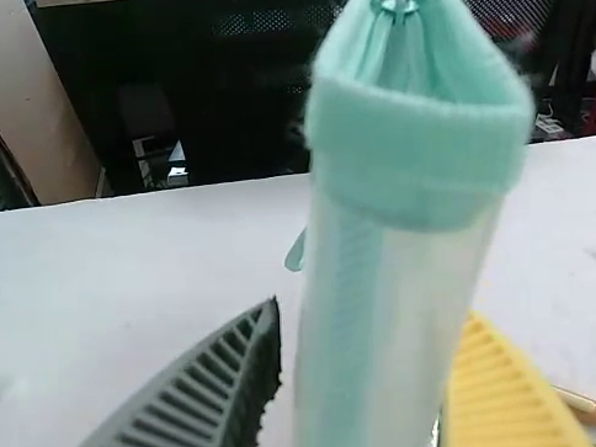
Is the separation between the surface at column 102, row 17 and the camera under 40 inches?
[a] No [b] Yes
a
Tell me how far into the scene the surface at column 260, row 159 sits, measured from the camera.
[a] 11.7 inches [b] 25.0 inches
b
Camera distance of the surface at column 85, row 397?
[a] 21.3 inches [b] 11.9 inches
b
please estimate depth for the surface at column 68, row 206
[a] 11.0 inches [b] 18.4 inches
b
